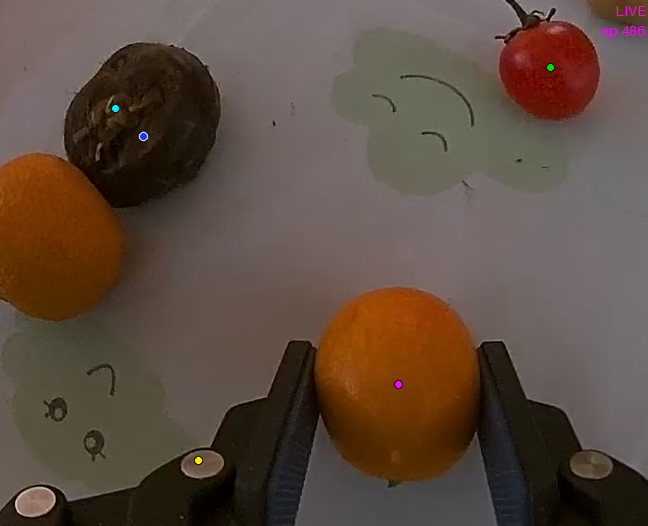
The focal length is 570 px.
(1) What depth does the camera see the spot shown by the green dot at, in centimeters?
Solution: 12.2 cm.
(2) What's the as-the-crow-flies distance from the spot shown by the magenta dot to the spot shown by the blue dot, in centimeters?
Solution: 8.4 cm.
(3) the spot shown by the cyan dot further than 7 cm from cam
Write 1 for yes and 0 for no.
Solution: 1
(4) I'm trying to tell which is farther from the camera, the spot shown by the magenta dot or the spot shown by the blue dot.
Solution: The spot shown by the blue dot.
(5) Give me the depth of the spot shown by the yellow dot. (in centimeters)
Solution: 8.2 cm.
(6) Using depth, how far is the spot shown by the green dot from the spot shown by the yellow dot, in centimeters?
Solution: 11.4 cm.
